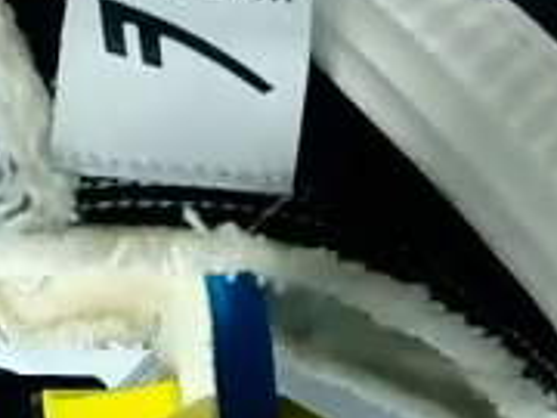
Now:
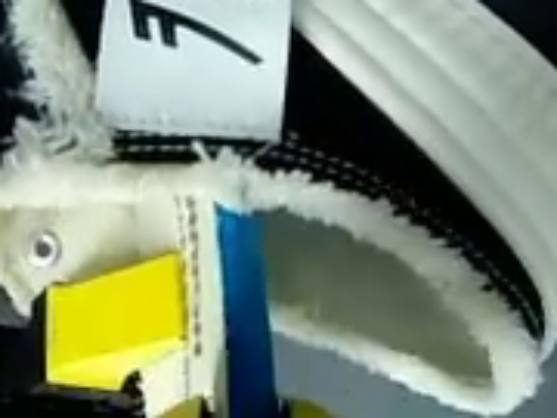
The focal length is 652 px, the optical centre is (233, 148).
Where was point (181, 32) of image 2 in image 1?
[166, 46]
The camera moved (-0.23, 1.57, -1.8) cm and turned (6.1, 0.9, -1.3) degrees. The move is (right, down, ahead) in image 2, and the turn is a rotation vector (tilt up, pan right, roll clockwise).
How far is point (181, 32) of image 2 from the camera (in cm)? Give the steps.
Match in image 1: (166, 46)
Lens distortion: small
With the camera's turn undone = (166, 46) rotated by (-6.1, -0.9, 1.3) degrees = (158, 115)
Shift in y = 115 − 32 = 83 px
Pixels from centre = 115 − 148 = -33 px
Depth = (focal length × move down − pixels from centre × move ahead) ÷ shift = (652 × 1.57 − (-33) × (-1.8)) ÷ 83 = (1023.64 − 59.4) ÷ 83 = 964.24 ÷ 83 = 11.6 cm
